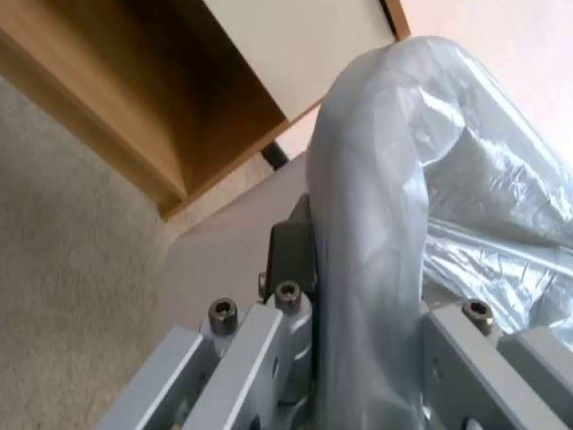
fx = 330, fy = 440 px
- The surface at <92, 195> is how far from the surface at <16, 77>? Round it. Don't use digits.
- Fourteen centimetres.
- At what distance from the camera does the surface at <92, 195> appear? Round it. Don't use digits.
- Forty-seven centimetres.
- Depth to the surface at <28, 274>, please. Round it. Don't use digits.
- Thirty-nine centimetres.
